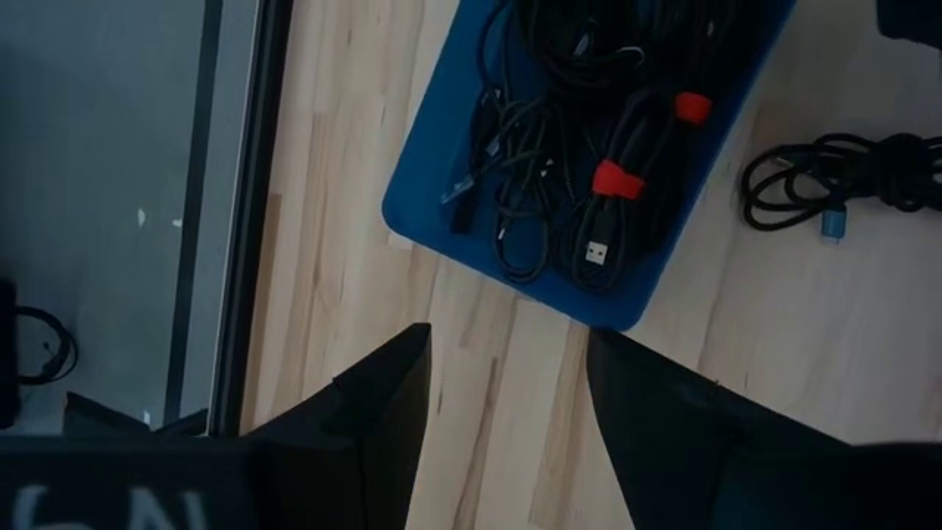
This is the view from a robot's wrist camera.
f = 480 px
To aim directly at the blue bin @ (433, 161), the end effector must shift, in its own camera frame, up.
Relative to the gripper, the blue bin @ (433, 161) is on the left.
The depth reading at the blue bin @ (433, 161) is 13.6 in.
